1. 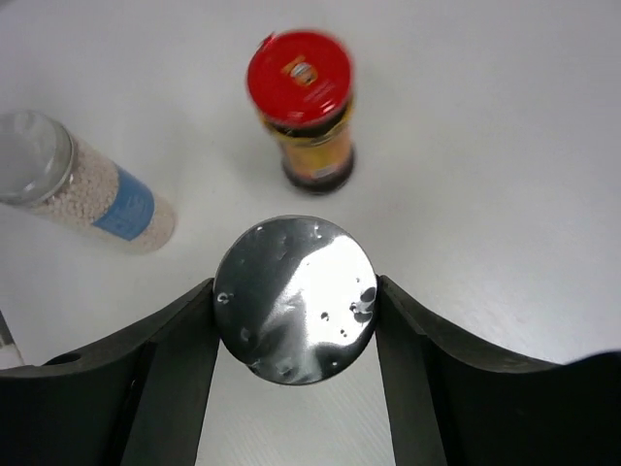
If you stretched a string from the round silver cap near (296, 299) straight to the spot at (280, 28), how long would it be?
Approximately 0.371m.

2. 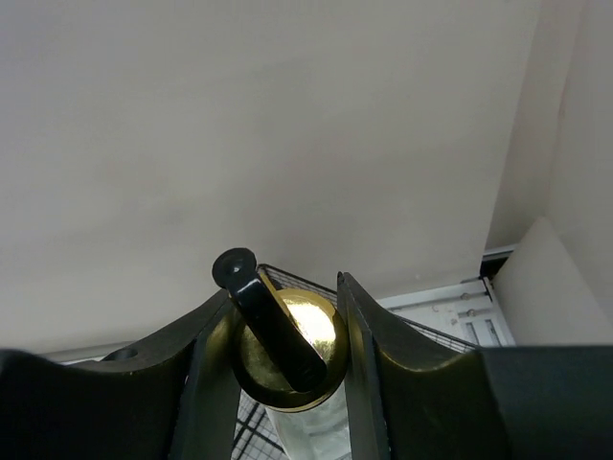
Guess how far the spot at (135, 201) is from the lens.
0.443m.

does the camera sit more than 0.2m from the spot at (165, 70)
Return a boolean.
true

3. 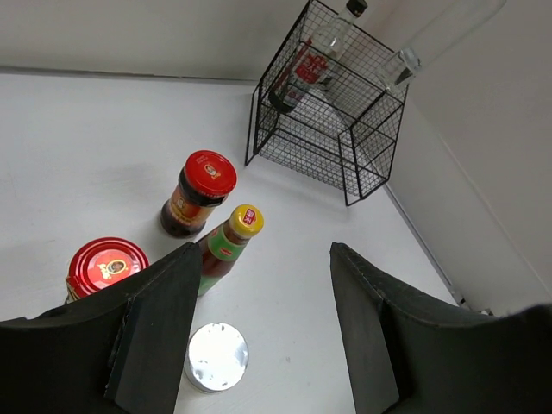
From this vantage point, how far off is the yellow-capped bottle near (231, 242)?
It's roughly 0.349m from the lens.

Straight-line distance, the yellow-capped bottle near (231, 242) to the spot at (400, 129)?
About 0.675m apart.

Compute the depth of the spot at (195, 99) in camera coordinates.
It's 0.654m away.

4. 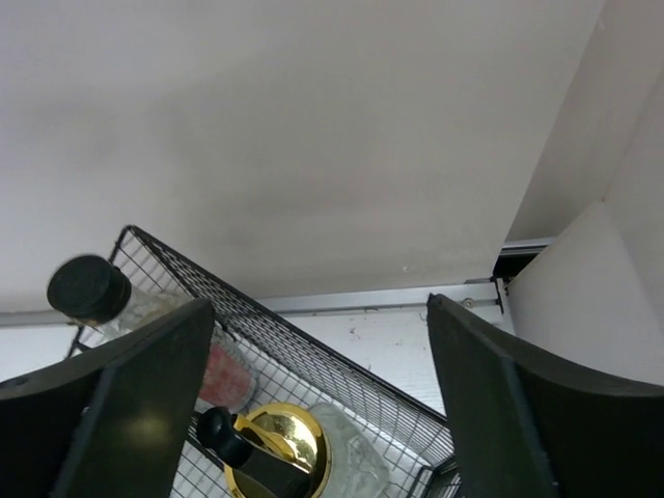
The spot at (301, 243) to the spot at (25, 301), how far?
About 0.380m apart.

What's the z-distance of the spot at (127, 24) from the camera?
The camera is 0.233m from the spot at (127, 24).

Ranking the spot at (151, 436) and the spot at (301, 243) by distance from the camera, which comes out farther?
My answer is the spot at (301, 243).

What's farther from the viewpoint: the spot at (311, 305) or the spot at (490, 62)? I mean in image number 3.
The spot at (490, 62), I'd say.

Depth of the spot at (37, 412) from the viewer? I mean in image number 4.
Approximately 0.063m.

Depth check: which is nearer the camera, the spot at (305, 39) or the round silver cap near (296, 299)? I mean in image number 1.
The round silver cap near (296, 299) is closest.

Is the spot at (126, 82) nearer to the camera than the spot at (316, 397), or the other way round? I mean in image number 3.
The spot at (316, 397) is the nearer one.

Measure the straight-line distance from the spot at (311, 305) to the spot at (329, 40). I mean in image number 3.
My estimate is 0.457m.

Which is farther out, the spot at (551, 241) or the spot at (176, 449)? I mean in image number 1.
Farther: the spot at (551, 241)

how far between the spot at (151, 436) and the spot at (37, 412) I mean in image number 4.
Roughly 0.044m.

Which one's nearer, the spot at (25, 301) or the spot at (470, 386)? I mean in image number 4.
The spot at (470, 386), by the look of it.

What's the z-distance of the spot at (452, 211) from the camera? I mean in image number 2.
It's about 0.501m away.

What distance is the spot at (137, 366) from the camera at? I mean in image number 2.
It's 0.061m away.

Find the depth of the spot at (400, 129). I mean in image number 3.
Roughly 0.864m.

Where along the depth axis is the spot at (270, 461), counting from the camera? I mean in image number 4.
Maybe 0.115m.

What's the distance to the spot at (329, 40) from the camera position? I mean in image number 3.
Somewhere near 0.587m.

